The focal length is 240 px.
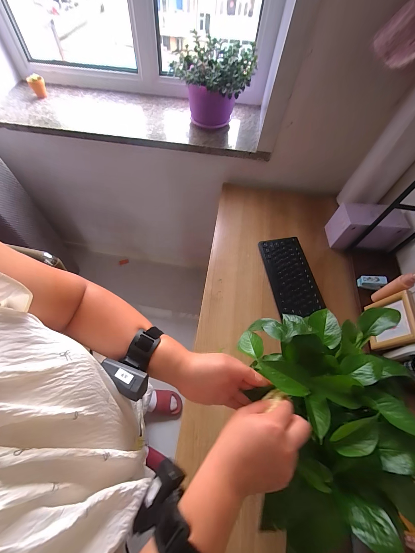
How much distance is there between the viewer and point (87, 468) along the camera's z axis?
0.206 metres

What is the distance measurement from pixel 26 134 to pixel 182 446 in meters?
1.208

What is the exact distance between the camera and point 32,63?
0.975 m

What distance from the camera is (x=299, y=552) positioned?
316 mm

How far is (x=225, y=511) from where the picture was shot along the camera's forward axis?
0.813ft

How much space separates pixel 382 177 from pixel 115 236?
126.2cm

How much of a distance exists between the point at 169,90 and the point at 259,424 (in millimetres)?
1250

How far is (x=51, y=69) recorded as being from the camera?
957 millimetres

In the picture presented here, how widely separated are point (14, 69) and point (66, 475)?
155.4cm

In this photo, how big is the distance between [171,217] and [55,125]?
0.592m

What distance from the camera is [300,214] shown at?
88.0 centimetres

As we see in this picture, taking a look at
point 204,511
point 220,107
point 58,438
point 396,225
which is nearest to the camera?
point 58,438

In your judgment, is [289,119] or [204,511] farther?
[289,119]

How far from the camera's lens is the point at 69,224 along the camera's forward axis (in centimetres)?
133.1

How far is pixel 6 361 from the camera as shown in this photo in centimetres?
16.6

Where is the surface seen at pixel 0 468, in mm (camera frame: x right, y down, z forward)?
(-132, 122, 141)

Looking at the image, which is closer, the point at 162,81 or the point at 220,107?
the point at 220,107

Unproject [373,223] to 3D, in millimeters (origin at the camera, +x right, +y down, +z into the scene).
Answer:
(480, -155, 726)

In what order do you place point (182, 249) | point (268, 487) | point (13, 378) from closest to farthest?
1. point (13, 378)
2. point (268, 487)
3. point (182, 249)

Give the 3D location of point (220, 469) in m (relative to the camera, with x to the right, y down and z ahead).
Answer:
(0.013, 0.215, 0.264)

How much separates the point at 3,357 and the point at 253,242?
0.755 meters

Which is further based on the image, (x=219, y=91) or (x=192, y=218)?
(x=192, y=218)

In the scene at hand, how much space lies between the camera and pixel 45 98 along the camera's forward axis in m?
0.928
